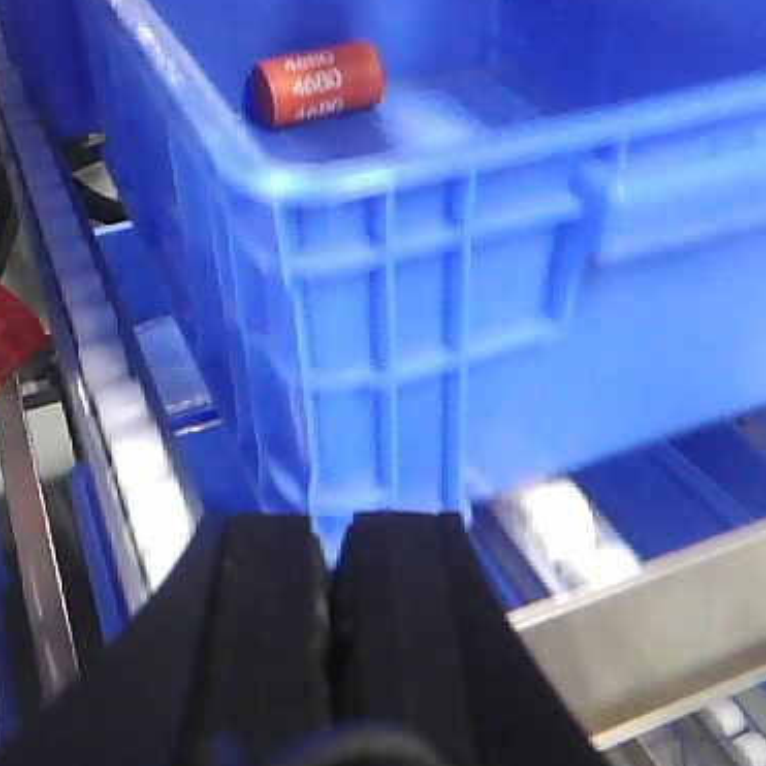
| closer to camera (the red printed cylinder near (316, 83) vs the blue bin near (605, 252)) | blue bin |
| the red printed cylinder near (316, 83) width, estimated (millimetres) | 44 |
